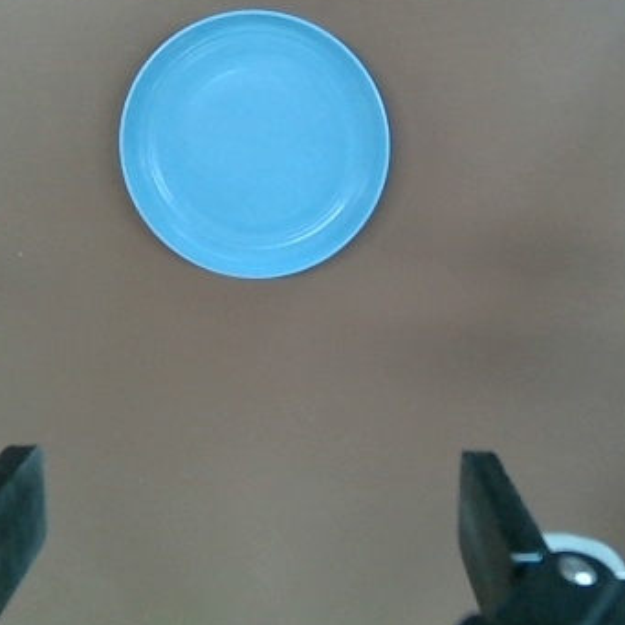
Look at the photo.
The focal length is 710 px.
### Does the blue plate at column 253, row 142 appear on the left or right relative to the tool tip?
left

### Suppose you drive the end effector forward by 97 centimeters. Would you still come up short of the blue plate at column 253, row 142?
no

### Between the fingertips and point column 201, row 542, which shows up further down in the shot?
point column 201, row 542

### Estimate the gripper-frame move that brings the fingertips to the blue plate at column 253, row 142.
2.5 centimeters to the left; 6.7 centimeters up; 38.8 centimeters forward

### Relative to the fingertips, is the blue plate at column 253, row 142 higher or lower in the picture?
higher

